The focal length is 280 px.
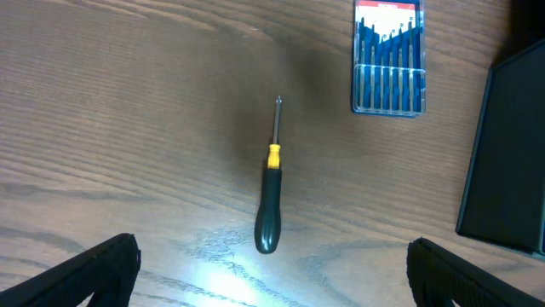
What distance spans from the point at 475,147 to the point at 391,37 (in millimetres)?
143

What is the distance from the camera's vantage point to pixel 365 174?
27.3cm

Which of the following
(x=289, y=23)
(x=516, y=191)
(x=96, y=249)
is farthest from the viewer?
(x=289, y=23)

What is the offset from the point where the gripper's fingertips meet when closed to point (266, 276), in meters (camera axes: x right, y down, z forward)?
(-0.006, 0.081, 0.163)

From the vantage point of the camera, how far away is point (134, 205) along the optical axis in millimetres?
264

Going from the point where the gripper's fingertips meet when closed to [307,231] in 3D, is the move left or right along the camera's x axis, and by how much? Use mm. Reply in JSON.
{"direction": "right", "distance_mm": 33}

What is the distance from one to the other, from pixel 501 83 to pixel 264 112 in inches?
9.35

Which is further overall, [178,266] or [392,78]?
[392,78]

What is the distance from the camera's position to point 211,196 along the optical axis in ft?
0.875

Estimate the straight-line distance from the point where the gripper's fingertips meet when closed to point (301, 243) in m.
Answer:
0.177

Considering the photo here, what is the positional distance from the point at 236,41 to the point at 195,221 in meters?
0.187

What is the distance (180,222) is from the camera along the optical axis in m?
0.263

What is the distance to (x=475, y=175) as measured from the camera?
0.886 ft

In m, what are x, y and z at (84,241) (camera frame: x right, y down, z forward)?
(-0.179, 0.082, 0.258)

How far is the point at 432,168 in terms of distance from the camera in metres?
0.276

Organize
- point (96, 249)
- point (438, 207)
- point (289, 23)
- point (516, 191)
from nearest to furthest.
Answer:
point (96, 249) < point (516, 191) < point (438, 207) < point (289, 23)

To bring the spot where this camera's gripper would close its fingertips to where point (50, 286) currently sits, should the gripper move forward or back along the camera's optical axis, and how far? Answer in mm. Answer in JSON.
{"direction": "back", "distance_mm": 35}

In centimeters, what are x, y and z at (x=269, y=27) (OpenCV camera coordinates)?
(-0.5, -13.4, 29.2)

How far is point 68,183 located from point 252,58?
8.62 inches

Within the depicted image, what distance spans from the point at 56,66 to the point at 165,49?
11.2 centimetres

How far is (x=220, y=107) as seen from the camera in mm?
279

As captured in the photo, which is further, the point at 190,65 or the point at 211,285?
the point at 190,65

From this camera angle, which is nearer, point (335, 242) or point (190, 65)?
point (335, 242)

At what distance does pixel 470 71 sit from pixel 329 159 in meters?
0.181

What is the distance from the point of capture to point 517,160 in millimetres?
233

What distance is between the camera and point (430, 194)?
10.71 inches

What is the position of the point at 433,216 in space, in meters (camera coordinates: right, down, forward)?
(0.156, 0.061, 0.269)
